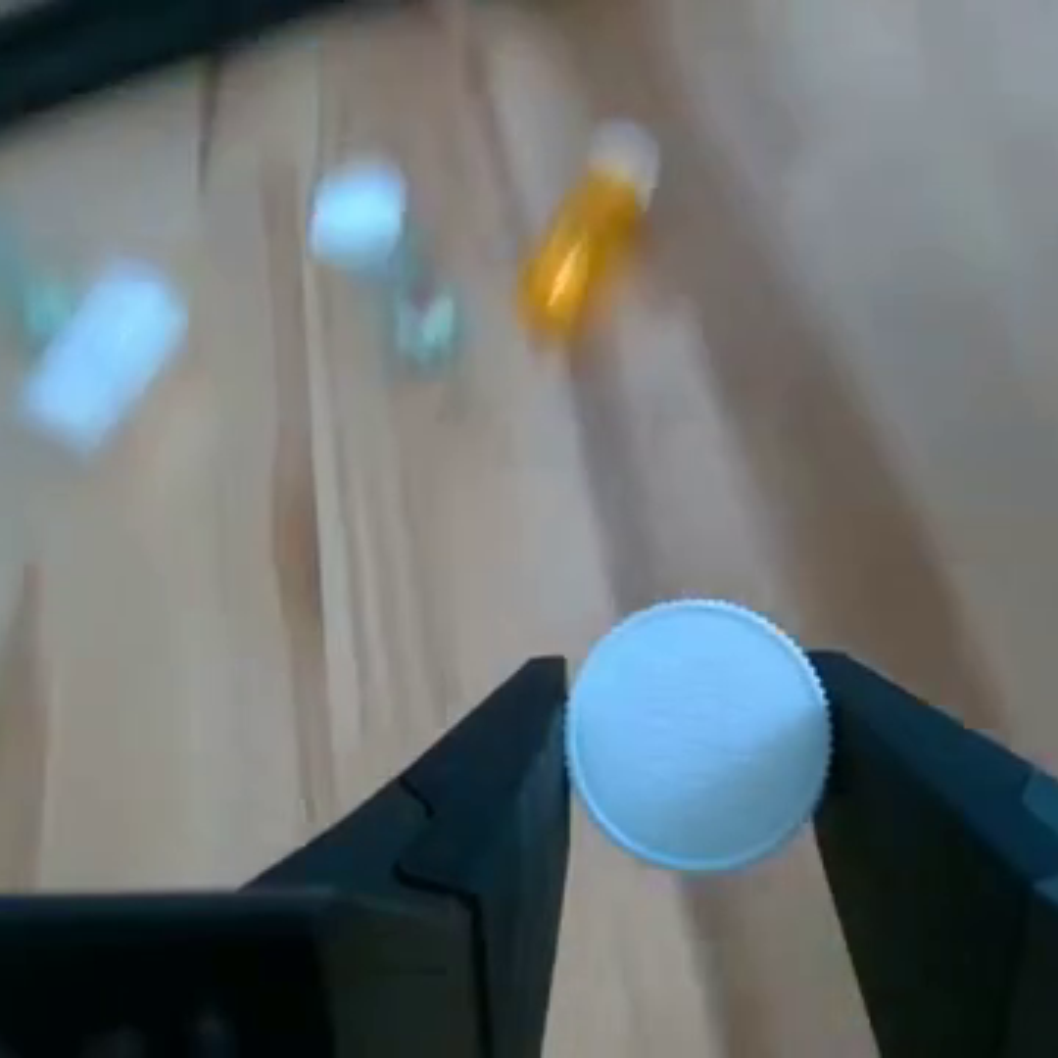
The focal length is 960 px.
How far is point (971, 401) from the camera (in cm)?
27.1
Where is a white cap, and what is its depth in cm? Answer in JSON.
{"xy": [695, 730], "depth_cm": 9.2}
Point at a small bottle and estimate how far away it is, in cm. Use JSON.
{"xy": [592, 236], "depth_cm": 31.2}
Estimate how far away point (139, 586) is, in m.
0.305
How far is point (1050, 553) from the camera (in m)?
0.247
